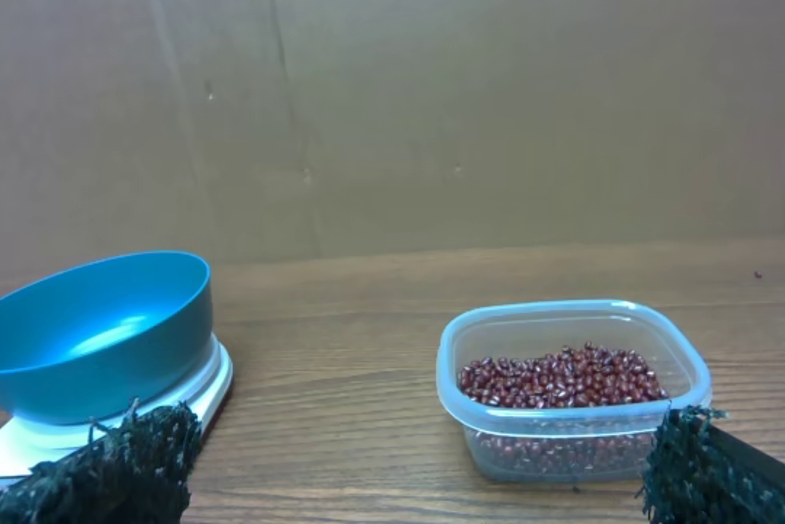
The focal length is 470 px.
Q1. If the end effector wanted to touch the white scale seen at (28, 443), how should it shift along each of its own axes in centimeters? Use signs: + is right and up and forward.
A1. -28, -18, +17

Q2. Which way to the blue bowl seen at (66, 342) from the tool tip, left or right?
A2. left

Q3. How far in the gripper's pointing direction does the blue bowl seen at (66, 342) lie beyond the fingertips in centimeters?
A3. 25

